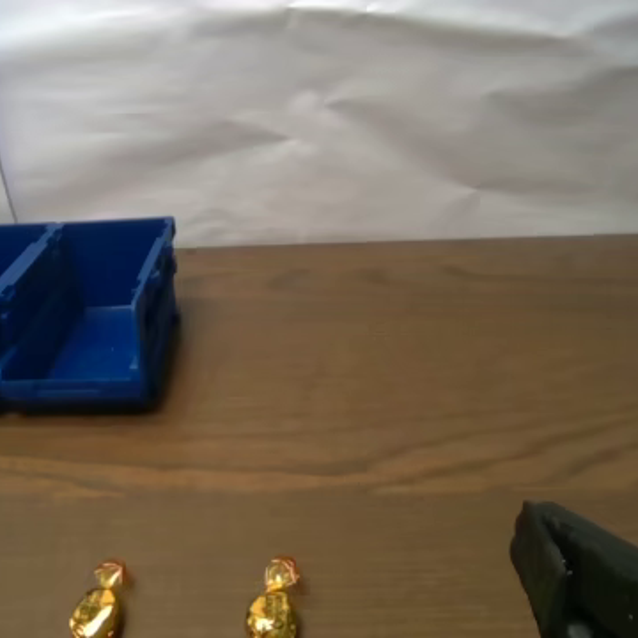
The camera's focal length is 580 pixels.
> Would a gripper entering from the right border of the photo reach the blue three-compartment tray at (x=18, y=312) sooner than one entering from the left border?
no
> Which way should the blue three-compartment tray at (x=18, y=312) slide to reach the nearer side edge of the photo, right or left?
left
